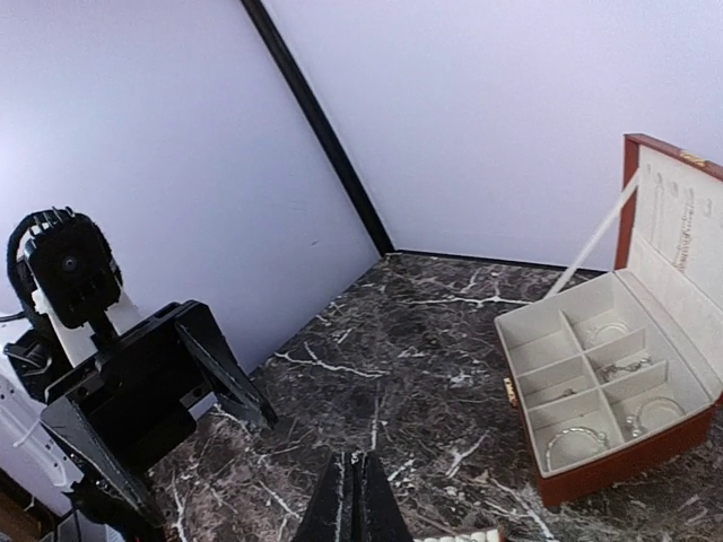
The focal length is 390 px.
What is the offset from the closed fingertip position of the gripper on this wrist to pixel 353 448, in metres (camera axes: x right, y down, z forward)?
(0.003, 0.175, 0.369)

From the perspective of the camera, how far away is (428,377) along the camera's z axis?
0.51m

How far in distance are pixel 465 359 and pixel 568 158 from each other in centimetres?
31.2

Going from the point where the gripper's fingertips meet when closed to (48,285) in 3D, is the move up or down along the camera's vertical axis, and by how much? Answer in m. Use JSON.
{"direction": "up", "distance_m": 0.046}

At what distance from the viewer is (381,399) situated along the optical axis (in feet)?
1.70

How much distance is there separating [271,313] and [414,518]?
547 mm

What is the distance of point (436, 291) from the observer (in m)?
0.67

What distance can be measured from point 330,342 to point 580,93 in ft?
1.87

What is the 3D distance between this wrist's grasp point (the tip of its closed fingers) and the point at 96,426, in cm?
14.9

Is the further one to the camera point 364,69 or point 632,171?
point 364,69

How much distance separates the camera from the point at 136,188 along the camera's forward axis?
24.56 inches

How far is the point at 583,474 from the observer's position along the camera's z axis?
0.25 m

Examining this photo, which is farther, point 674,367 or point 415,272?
point 415,272

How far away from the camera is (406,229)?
0.87 meters

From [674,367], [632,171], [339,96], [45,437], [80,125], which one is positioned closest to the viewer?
[674,367]

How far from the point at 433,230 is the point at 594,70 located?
0.48 metres

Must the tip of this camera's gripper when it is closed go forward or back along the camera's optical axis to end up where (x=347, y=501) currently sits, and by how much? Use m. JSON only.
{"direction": "back", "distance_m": 0.020}

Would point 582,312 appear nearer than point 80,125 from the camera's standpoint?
Yes

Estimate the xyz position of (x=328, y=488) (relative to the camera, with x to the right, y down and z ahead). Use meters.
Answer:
(-0.005, 0.047, 0.074)

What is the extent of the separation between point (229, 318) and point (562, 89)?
0.70 metres

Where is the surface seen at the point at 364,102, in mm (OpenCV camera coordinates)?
(26, -326, 696)

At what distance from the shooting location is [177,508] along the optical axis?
1.593 ft

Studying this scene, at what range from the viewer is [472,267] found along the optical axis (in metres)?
0.68

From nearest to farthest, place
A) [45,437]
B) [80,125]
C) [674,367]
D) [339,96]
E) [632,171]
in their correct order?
[674,367] < [632,171] < [45,437] < [80,125] < [339,96]

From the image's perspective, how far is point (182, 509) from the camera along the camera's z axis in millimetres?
479

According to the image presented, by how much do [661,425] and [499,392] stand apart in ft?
0.65

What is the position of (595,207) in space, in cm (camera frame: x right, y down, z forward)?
(34.6, -9.1, 46.7)
